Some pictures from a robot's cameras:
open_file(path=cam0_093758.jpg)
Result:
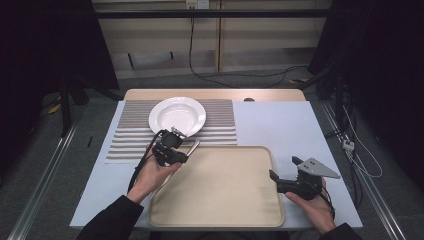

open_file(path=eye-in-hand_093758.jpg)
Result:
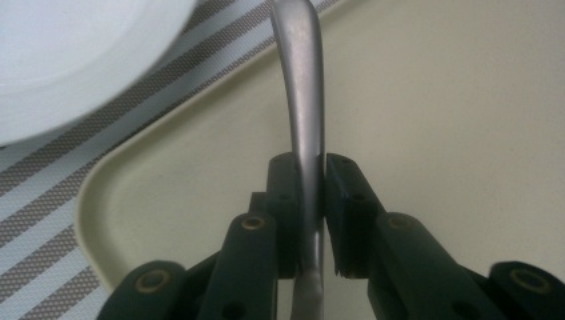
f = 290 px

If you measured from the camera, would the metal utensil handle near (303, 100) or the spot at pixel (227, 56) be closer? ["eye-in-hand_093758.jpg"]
the metal utensil handle near (303, 100)

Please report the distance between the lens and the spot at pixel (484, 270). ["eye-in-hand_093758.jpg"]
15.3 centimetres

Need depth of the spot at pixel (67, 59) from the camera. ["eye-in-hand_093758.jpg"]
16.0 centimetres

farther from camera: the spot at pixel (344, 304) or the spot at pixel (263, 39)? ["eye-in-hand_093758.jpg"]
the spot at pixel (263, 39)

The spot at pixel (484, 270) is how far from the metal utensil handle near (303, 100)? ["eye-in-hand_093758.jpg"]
13.9 centimetres

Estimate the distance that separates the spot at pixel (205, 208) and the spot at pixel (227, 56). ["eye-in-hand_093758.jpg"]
9.0 centimetres

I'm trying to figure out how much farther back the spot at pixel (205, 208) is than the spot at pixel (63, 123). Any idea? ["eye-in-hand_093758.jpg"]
2.7 centimetres

